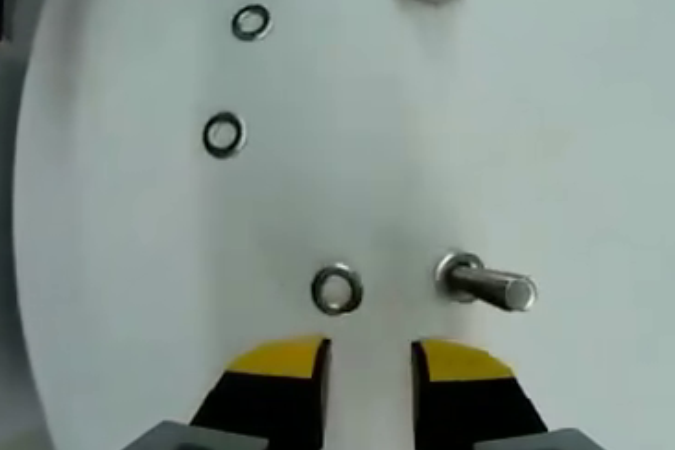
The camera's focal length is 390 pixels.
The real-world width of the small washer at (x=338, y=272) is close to 19 millimetres.
